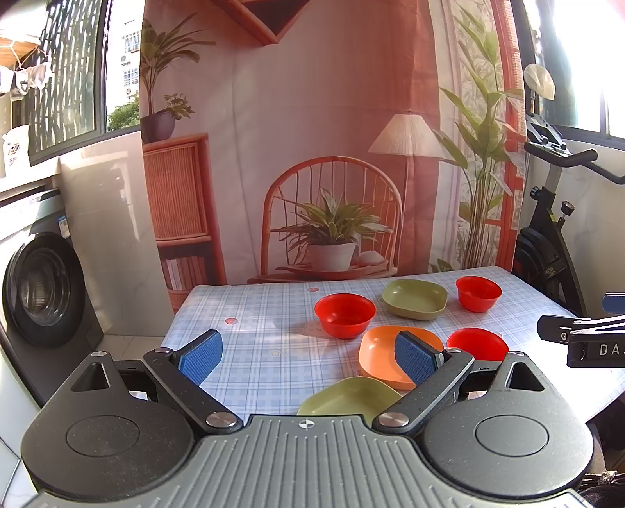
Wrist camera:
I'd like the distance from the camera to the potted plant at column 331, row 230.
A. 169 cm
B. 779 cm
C. 78 cm
D. 362 cm

C

How wide should I open the fingers to get around the small red bowl at column 343, row 314?
A. 6 cm
B. 10 cm
C. 2 cm
D. 3 cm

B

